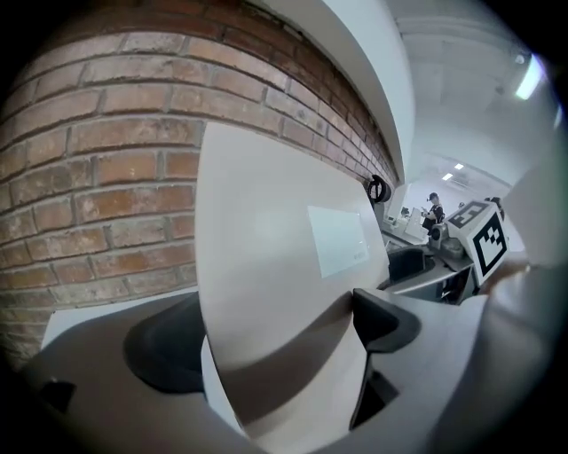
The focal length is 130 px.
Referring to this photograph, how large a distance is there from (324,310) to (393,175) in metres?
2.04

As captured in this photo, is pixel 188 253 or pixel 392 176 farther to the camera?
pixel 392 176

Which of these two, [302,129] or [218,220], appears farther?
[302,129]

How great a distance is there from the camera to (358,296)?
0.266 ft

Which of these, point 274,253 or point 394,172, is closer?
point 274,253

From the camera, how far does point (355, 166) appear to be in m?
0.58

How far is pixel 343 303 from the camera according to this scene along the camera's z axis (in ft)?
0.28

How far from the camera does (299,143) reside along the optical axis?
329mm

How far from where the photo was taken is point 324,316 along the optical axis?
7.6 centimetres

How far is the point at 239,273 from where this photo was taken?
0.197 feet

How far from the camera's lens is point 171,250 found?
0.23 metres

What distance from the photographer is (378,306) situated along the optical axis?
0.06 meters

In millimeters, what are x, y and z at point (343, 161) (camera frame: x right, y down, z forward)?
(269, -278, 500)

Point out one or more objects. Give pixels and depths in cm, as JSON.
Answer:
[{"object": "folder", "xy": [267, 230], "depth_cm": 7.3}]

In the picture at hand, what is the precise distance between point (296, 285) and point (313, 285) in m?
0.01

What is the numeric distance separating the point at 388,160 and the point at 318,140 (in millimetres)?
1146

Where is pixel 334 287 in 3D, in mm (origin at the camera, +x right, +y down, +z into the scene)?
(39, 44, 88)

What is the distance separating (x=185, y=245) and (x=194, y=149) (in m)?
0.19
